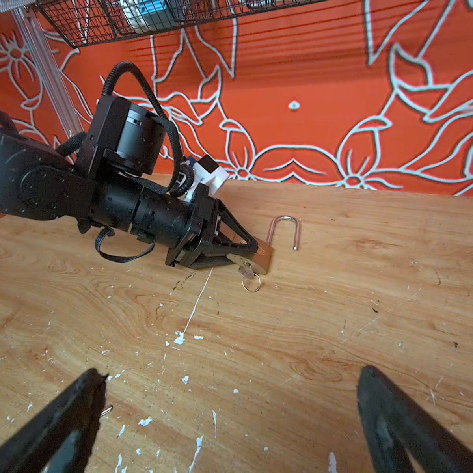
remaining stroke from fingertips to the key @ (246, 271) (inches)	9.2
the key @ (246, 271) side-to-side offset relative to the gripper (inches)	right by 1.0
